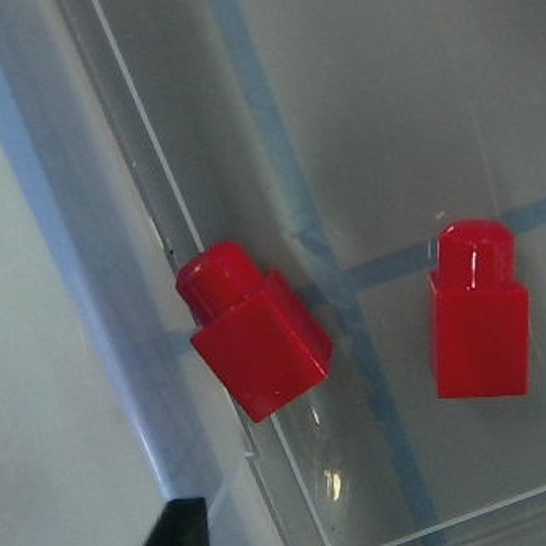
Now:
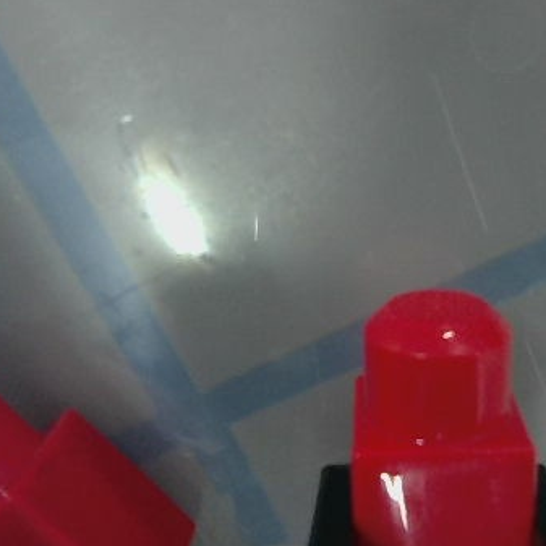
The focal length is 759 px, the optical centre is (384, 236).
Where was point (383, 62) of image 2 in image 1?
[463, 92]
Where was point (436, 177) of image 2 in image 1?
[487, 158]
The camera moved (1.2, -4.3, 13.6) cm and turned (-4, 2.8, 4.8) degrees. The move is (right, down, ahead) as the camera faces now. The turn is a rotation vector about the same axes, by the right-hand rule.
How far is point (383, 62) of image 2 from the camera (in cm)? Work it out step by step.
Same point in image 1: (463, 92)
Lens distortion: small
Corrected for the turn = (463, 92) rotated by (4, -2.8, -4.8) degrees = (412, 32)
Shift in y = 32 - 62 = -30 px
Pixels from centre = 32 - 236 = -204 px
Depth = (focal length * move down - pixels from centre * move ahead) / shift = (759 * (-4.3) - (-204) * 13.6) / (-30) = (-3263.7 - (-2774.4)) / (-30) = -489.3 / (-30) = 16.3 cm
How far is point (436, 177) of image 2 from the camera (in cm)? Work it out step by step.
Same point in image 1: (487, 158)
Lens distortion: small
Corrected for the turn = (487, 158) rotated by (4, -2.8, -4.8) degrees = (441, 98)
Shift in y = 98 - 177 = -79 px
Pixels from centre = 98 - 236 = -138 px
Depth = (focal length * move down - pixels from centre * move ahead) / shift = (759 * (-4.3) - (-138) * 13.6) / (-79) = (-3263.7 - (-1876.8)) / (-79) = -1386.9 / (-79) = 17.6 cm
